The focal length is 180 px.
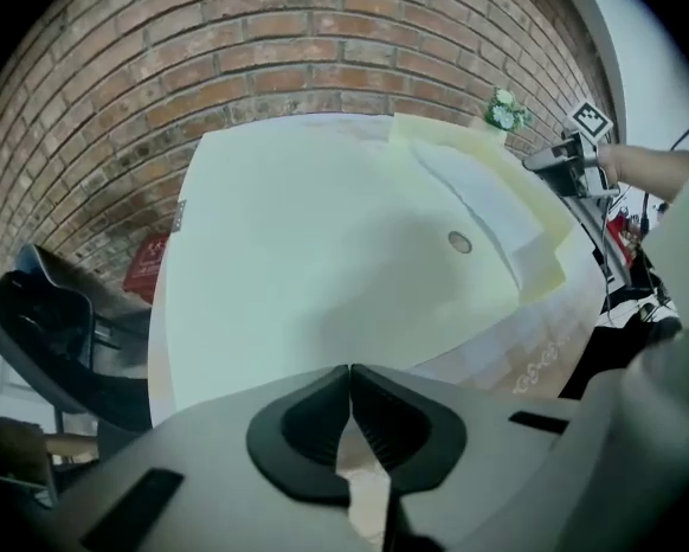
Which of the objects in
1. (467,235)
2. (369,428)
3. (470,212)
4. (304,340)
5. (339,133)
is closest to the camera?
(369,428)

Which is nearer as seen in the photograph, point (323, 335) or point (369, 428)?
point (369, 428)

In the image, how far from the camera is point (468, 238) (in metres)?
0.173

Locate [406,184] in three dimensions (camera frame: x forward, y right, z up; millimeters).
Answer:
(212, 81, 120)

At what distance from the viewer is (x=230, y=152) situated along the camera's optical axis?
24.9 cm

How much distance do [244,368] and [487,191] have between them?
1.257 feet

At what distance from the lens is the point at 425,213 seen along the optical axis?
0.186m

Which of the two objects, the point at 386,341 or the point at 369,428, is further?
the point at 386,341

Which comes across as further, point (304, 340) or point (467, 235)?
point (467, 235)

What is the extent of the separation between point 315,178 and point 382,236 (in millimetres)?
119

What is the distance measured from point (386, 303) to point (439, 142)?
1.190ft

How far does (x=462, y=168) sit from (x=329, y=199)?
25.6 centimetres

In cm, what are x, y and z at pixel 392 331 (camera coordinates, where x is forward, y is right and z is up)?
(12.4, 3.5, -4.0)

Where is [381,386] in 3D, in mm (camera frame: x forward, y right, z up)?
(76, 18, -53)

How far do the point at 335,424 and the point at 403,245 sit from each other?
0.150m

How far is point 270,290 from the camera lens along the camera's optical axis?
134 millimetres

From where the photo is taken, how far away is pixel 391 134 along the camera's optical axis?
0.262m

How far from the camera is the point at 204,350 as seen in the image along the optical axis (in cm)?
10.7

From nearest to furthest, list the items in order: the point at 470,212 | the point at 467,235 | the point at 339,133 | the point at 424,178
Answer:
the point at 467,235
the point at 470,212
the point at 424,178
the point at 339,133

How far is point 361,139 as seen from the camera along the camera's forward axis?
27.8 cm

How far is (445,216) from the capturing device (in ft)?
0.614

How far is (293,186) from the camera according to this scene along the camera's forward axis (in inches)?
7.75

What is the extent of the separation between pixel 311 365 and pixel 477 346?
12.9cm
